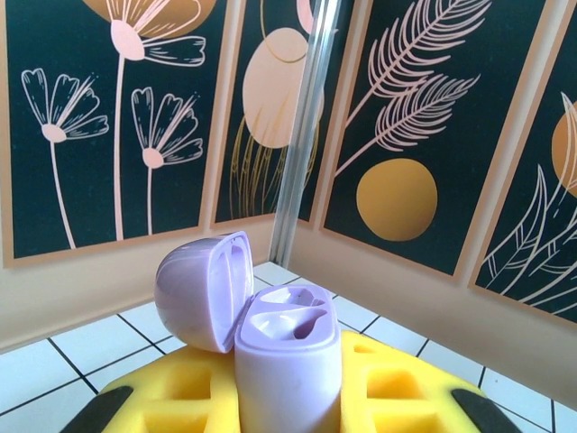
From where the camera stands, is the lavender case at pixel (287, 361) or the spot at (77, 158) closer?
the lavender case at pixel (287, 361)
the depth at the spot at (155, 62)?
roughly 53.0 centimeters
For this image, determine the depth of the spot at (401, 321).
roughly 77.9 centimeters
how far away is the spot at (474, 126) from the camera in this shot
roughly 65.8 centimeters
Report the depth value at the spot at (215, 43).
roughly 60.3 centimeters
